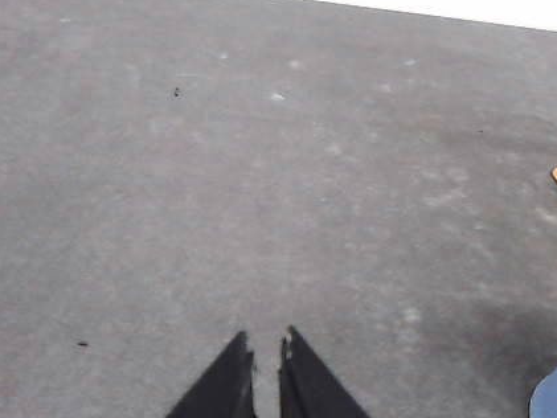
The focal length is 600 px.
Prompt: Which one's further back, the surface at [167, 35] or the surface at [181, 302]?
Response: the surface at [167, 35]

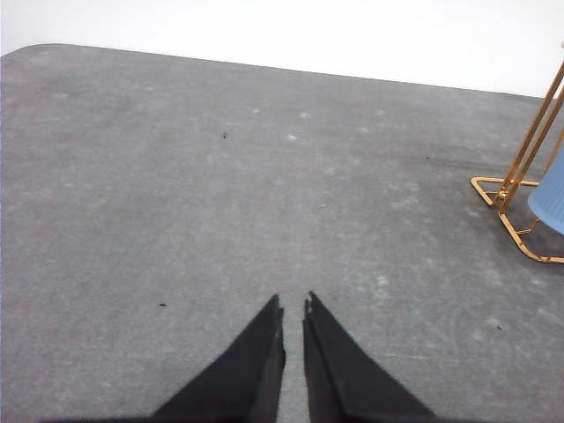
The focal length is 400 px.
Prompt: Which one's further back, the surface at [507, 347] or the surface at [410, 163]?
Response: the surface at [410, 163]

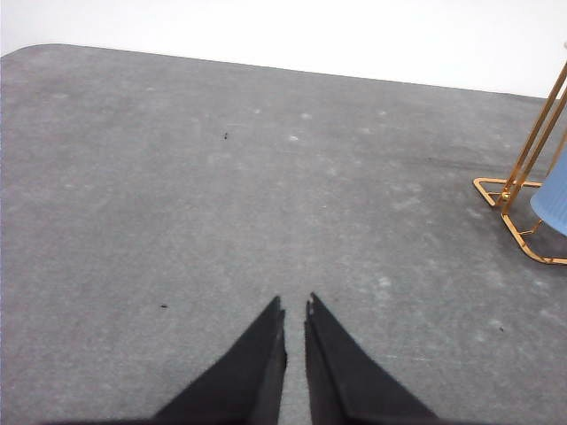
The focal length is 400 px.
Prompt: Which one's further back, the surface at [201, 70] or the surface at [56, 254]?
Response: the surface at [201, 70]

